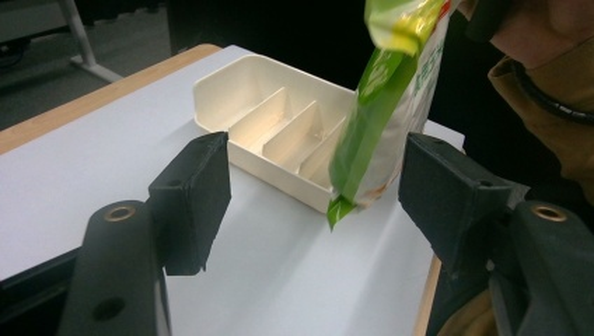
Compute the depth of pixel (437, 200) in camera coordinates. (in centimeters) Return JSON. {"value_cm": 8.7}
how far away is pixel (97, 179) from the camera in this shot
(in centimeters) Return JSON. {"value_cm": 36.1}
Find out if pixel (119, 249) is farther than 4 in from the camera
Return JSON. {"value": false}
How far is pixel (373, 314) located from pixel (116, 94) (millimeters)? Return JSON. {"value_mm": 508}
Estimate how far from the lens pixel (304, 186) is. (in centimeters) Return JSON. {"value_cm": 34.1}
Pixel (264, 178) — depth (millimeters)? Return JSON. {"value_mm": 379}
